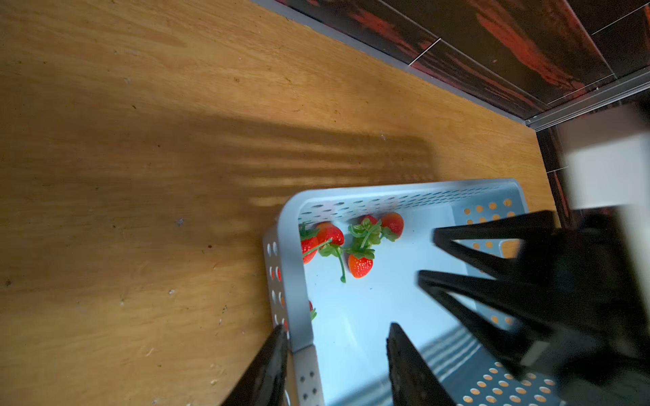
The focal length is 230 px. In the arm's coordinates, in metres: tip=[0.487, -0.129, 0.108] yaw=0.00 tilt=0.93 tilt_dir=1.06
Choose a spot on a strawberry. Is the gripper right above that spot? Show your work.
Strawberry: at (360, 265)
Going straight down, the gripper lands at: (329, 332)
Gap right in the picture ≈ 0.085 m
Gap up in the picture ≈ 0.032 m
Picture right, in the arm's axes = (cos(yaw), sin(yaw)) = (cos(0.00), sin(0.00)) = (1.000, 0.000)
Picture up, in the arm's axes = (-sin(yaw), cos(yaw)) = (0.000, 1.000)
Move = gap right * picture right + gap up * picture up = 0.085 * (1.000, 0.000) + 0.032 * (0.000, 1.000) = (0.085, 0.032) m
New position = tip + move = (0.487, -0.129) + (0.085, 0.032) = (0.572, -0.097) m
Length of the move = sqrt(0.085^2 + 0.032^2) = 0.091 m
Lined up (within 0.02 m)? 0.091 >= 0.02, so no
